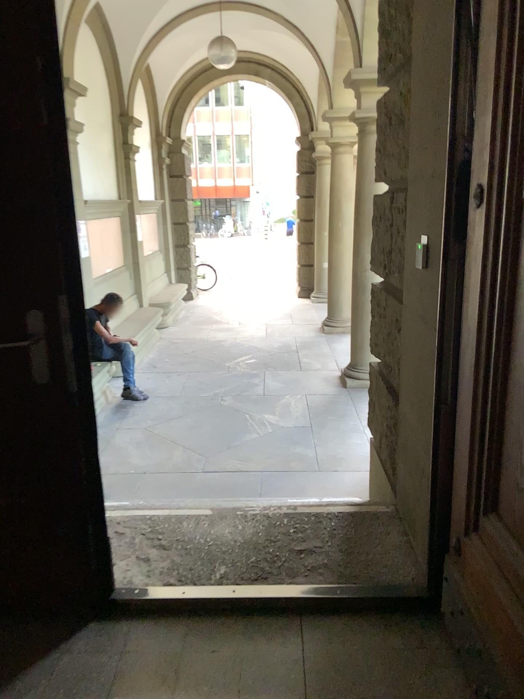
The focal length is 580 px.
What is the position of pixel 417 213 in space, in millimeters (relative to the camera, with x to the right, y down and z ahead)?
(684, -562, 2537)

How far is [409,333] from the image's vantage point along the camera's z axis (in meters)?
2.41

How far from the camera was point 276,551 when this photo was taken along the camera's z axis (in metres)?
2.39

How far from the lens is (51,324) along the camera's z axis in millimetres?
1820

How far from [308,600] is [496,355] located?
3.82 ft

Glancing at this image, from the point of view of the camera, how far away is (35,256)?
70.1 inches

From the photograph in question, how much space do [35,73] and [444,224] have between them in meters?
1.31

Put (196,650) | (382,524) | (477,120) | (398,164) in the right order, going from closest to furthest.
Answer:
(477,120)
(196,650)
(382,524)
(398,164)

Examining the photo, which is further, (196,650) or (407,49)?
(407,49)

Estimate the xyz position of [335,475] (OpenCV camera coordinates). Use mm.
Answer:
(595, 1060, 4621)

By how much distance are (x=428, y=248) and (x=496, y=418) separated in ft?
2.41

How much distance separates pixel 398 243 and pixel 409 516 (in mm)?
1261

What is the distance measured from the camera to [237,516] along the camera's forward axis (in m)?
2.66

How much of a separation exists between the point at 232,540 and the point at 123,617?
21.4 inches

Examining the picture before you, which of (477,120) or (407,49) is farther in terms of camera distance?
(407,49)

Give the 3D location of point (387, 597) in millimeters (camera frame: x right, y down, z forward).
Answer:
(460, 930, 2109)

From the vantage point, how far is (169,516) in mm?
2703

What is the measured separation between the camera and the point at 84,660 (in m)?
1.89

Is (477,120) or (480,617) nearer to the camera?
(477,120)

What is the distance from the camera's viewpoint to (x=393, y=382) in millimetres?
3033

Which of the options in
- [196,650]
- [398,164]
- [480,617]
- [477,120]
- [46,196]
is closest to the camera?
[477,120]

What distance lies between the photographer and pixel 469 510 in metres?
1.64

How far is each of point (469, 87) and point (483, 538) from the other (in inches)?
49.5
